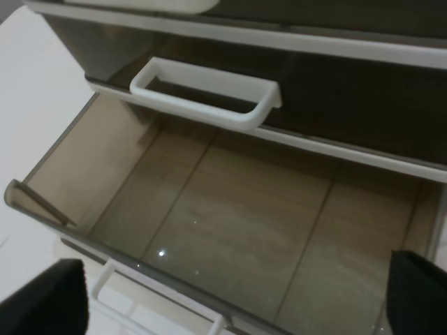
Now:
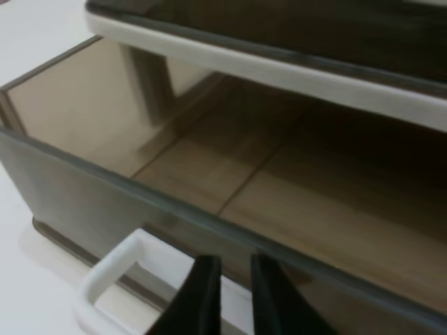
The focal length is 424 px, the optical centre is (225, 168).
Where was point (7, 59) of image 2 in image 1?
[16, 76]
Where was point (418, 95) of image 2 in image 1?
[242, 113]
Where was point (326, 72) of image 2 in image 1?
[205, 103]
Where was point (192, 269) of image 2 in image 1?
on the gripper
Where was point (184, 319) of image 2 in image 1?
on the gripper
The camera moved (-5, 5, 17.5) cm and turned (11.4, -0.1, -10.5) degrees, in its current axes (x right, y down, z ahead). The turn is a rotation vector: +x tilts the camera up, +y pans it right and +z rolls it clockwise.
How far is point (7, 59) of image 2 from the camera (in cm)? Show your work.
Same point in image 1: (16, 76)
Lens distortion: small
With the camera's turn undone = (16, 76) rotated by (-11.4, 0.1, 10.5) degrees = (35, 126)
Disparity in y = 126 - 59 = 67 px
Pixels from centre = 126 - 168 = -42 px
Depth = (focal length * move down - pixels from centre * move ahead) / disparity = (424 * 5 - (-42) * 17.5) / 67 = (2120 - (-735)) / 67 = 2855 / 67 = 42.6 cm
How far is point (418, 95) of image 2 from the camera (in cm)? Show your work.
Same point in image 1: (242, 113)
Lens distortion: small
With the camera's turn undone = (242, 113) rotated by (-11.4, 0.1, 10.5) degrees = (245, 201)
Disparity in x = 245 - 418 = -173 px
Pixels from centre = 245 - 225 = 20 px
Depth = (focal length * move right - pixels from centre * move ahead) / disparity = (424 * (-5) - 20 * 17.5) / (-173) = (-2120 - 350) / (-173) = -2470 / (-173) = 14.3 cm
